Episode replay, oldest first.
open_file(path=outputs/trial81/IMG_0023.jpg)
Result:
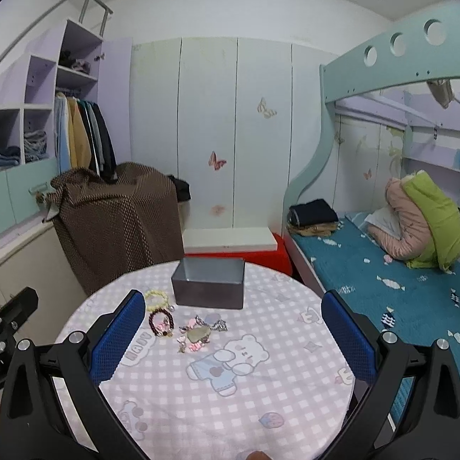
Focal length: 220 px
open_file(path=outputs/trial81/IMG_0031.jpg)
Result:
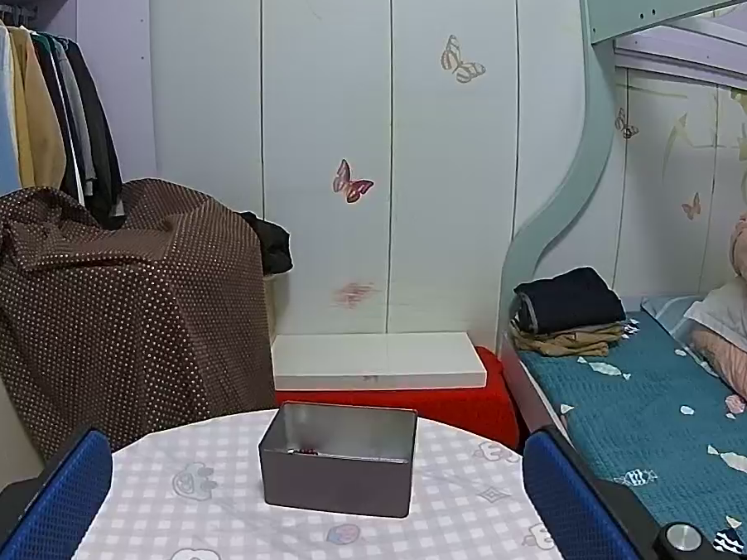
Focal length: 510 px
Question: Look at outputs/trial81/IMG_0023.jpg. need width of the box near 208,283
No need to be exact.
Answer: approximately 0.14 metres

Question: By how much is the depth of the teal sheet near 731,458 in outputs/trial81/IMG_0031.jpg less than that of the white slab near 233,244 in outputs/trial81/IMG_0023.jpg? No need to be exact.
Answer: 0.59 metres

